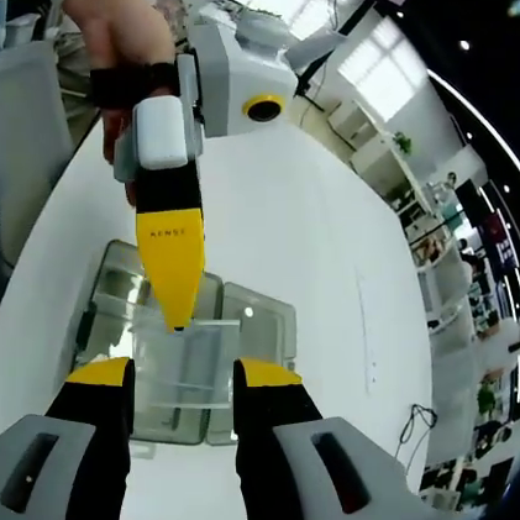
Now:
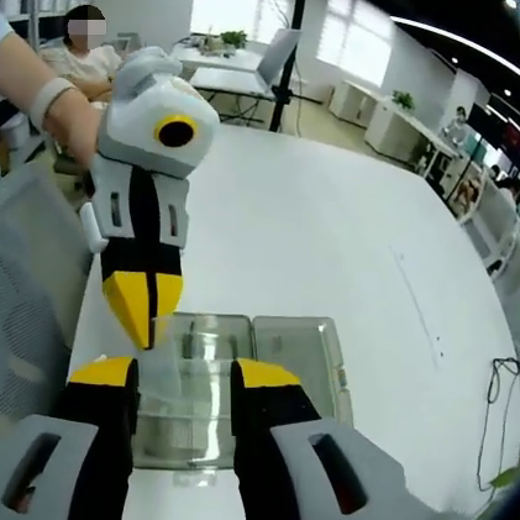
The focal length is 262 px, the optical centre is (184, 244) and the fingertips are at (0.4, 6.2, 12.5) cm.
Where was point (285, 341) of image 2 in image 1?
[247, 316]
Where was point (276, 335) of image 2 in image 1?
[241, 307]
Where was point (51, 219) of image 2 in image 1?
[38, 110]
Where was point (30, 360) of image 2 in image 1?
out of view
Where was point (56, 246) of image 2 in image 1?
[31, 142]
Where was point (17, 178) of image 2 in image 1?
[18, 53]
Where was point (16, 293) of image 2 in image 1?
out of view
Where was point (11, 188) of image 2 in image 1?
[8, 61]
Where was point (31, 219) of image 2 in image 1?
[17, 102]
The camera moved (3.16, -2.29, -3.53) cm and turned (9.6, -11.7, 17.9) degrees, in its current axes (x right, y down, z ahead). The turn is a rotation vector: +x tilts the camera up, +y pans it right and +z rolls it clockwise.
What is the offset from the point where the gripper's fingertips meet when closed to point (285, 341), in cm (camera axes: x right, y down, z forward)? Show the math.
Match in image 1: (247, 316)
Lens distortion: too large to triangulate
Depth ≈ 26.6 cm
Right of the camera ≈ 11.4 cm
Down from the camera ≈ 11.0 cm
Offset = (right, down, depth) - fingertips = (11.4, 11.0, 26.6) - (0.4, 6.2, 12.5) = (11.0, 4.8, 14.1) cm
Would the fingertips close on that exact spot? no
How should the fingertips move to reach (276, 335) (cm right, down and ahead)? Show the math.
Match in image 1: (241, 307)
Lens distortion: too large to triangulate
Depth ≈ 27.1 cm
Right of the camera ≈ 10.3 cm
Down from the camera ≈ 10.3 cm
Offset = (right, down, depth) - fingertips = (10.3, 10.3, 27.1) - (0.4, 6.2, 12.5) = (9.9, 4.1, 14.6) cm
Would the fingertips close on that exact spot? no
